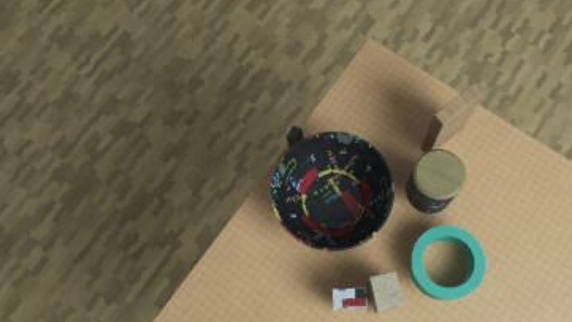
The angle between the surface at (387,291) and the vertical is 90 deg.
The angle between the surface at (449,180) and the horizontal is 0 deg.
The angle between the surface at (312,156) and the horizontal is 60 deg.
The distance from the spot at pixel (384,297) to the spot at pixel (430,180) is 17.4 cm.
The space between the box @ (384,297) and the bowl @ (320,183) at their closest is 4.6 cm.
